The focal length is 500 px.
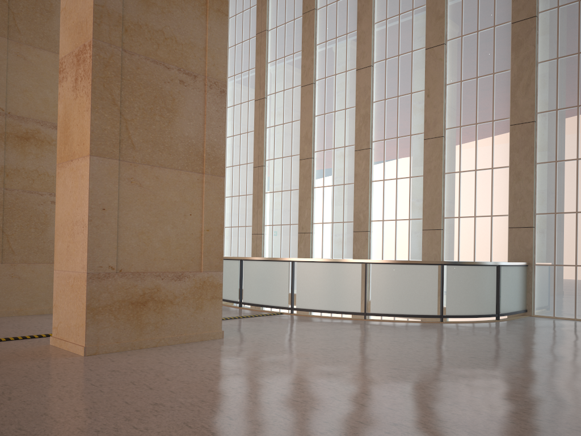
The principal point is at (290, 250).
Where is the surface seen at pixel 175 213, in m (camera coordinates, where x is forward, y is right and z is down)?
(10.12, -2.33, -0.76)

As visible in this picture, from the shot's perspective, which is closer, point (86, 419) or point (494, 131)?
point (86, 419)

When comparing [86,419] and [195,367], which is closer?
[86,419]

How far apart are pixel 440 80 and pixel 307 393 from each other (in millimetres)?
15834

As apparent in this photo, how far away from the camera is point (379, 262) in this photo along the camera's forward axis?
1458cm

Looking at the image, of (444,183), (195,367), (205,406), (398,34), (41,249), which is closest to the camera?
(205,406)

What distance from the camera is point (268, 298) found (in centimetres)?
1638

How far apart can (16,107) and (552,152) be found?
16.4 meters

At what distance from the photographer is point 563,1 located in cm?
1622

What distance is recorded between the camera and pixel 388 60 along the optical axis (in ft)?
68.3

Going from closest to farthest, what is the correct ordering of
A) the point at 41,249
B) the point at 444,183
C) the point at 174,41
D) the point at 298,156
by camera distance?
the point at 174,41 < the point at 41,249 < the point at 444,183 < the point at 298,156

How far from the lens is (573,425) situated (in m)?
5.57

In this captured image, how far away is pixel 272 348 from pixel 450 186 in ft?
38.7

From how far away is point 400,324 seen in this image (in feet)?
45.5

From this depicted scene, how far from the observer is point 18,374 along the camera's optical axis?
7.35m

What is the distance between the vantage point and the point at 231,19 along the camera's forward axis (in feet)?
92.2

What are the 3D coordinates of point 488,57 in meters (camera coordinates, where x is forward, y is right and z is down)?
(17.90, 7.05, -6.91)

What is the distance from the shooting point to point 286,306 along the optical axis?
52.2ft

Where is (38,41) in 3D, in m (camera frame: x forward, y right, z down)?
(14.47, -7.27, -6.04)

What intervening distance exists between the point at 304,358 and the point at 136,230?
13.0ft

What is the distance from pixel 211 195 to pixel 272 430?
6497mm

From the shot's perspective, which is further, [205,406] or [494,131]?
[494,131]

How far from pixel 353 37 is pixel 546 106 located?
30.2ft
